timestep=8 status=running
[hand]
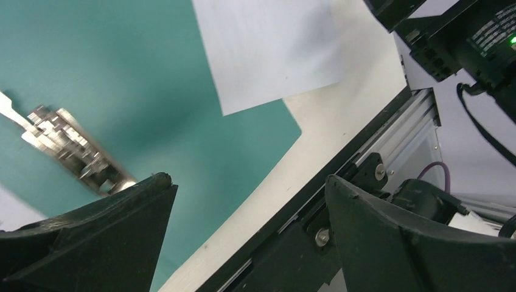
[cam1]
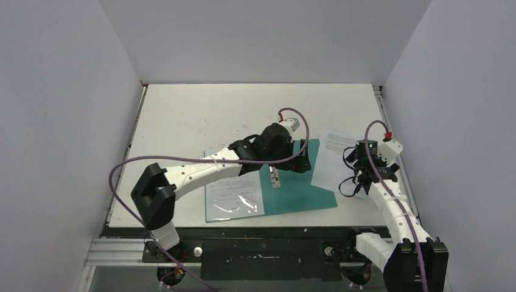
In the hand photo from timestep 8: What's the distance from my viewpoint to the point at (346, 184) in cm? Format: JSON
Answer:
{"value_cm": 12.2}
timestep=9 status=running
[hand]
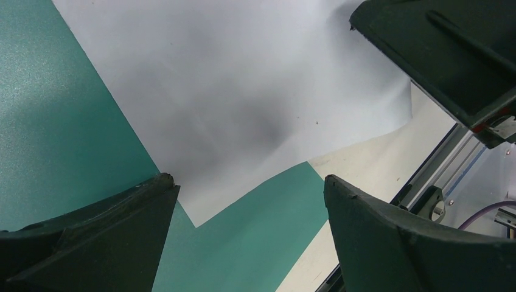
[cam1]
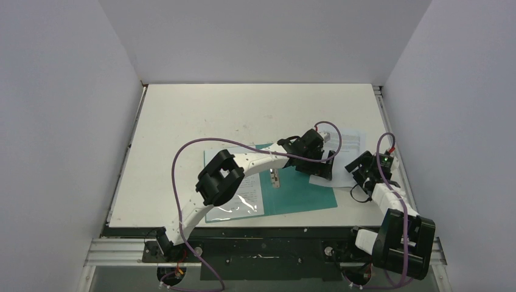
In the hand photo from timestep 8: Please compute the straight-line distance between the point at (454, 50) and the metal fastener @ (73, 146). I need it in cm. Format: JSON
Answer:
{"value_cm": 33.3}
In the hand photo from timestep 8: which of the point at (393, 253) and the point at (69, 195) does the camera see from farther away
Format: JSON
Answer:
{"value": "point at (69, 195)"}
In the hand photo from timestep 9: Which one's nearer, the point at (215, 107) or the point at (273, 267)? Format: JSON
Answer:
{"value": "point at (215, 107)"}
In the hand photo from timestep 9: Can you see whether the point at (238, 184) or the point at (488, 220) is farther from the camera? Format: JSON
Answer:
{"value": "point at (488, 220)"}
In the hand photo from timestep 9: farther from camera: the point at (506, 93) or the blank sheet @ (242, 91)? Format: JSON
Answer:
{"value": "blank sheet @ (242, 91)"}
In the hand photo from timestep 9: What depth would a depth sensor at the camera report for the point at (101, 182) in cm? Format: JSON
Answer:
{"value_cm": 13.1}
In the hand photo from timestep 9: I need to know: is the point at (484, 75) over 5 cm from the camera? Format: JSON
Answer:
{"value": true}
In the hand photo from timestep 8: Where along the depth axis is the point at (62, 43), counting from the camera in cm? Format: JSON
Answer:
{"value_cm": 22.5}
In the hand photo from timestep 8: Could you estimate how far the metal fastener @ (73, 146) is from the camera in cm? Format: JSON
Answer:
{"value_cm": 23.6}
